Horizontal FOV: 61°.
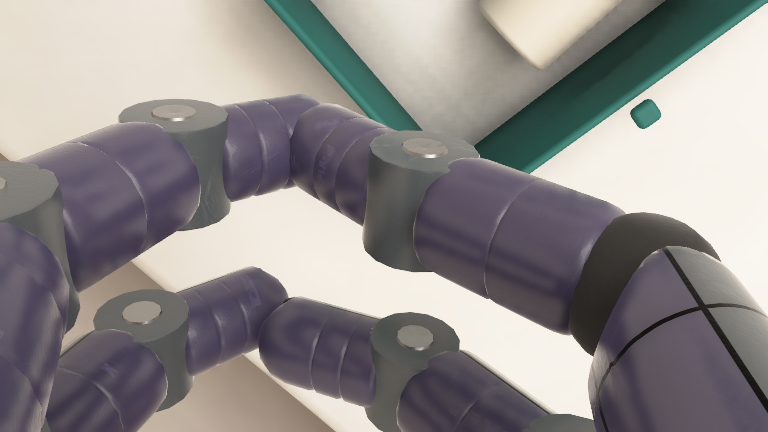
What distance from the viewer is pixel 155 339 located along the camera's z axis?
0.428 ft

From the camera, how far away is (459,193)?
0.102 meters

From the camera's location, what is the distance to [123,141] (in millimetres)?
104

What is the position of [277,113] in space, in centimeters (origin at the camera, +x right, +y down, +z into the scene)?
(-2.1, -2.0, 12.8)

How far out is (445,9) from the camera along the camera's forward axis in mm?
293

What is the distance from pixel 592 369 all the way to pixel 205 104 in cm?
8.5

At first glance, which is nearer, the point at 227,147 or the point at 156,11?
the point at 227,147

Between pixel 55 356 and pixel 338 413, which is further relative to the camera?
pixel 338 413

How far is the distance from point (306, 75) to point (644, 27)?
15.4cm

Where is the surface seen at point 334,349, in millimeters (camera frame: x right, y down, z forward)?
(-10, 28, 136)

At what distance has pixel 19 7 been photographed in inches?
11.41

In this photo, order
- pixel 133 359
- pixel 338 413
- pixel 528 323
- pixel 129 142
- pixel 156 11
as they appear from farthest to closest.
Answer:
pixel 338 413, pixel 528 323, pixel 156 11, pixel 133 359, pixel 129 142

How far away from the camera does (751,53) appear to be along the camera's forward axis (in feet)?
0.996

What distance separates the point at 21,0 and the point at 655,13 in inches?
11.11

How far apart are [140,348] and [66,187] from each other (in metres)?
0.048

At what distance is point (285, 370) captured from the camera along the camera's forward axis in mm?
140

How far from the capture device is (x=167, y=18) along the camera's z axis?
293mm

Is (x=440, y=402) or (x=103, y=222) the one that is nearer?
(x=103, y=222)

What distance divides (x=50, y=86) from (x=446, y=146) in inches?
10.23

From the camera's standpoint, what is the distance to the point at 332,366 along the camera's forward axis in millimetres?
136

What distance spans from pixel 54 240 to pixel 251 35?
22.8cm

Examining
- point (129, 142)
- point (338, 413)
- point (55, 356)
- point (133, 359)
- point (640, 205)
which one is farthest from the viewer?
point (338, 413)

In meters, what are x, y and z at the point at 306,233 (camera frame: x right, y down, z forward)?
(-0.041, 0.009, 0.344)
